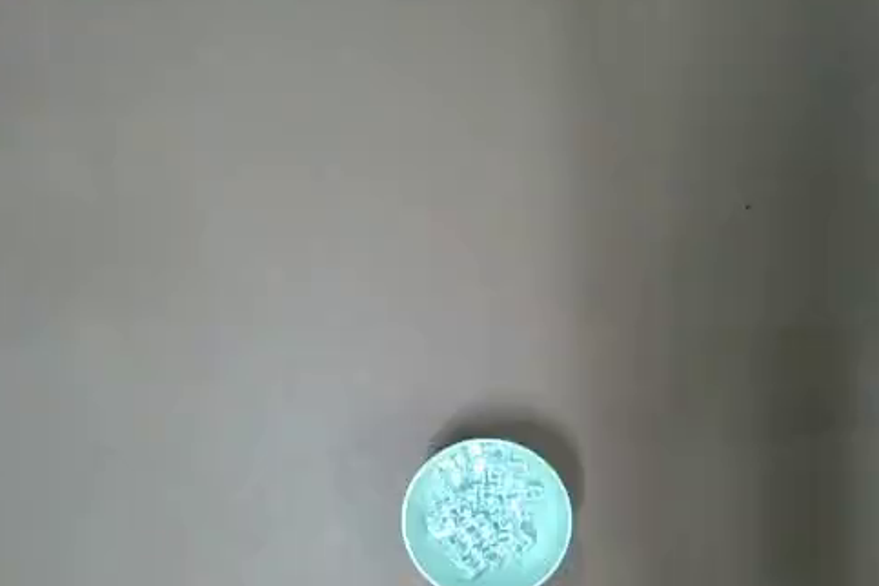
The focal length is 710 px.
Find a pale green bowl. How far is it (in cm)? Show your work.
Position in the image: (515, 579)
Endpoints: (403, 521), (572, 521)
Size in the image = 572 - 403 = 169 px
True size ~ 13.7 cm
Distance = focal length * true size / size in the image = 710 * 13.7 / 169 = 57.6 cm
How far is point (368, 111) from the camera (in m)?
0.571
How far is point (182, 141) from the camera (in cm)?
57.5
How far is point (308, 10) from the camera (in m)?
0.561
